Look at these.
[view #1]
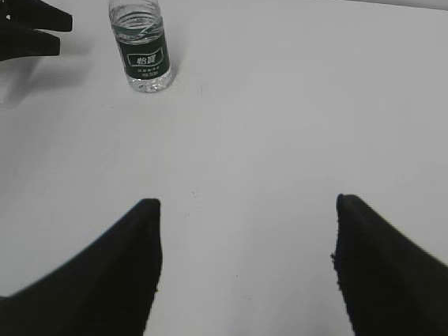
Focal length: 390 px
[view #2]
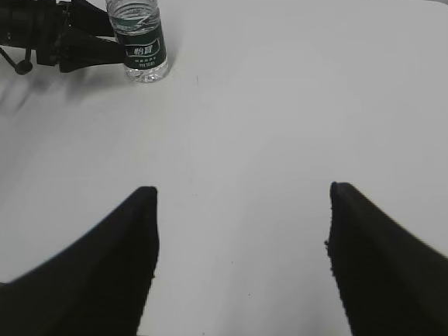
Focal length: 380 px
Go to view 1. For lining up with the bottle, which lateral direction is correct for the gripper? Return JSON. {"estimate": "left"}
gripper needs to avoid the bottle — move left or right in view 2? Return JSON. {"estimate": "right"}
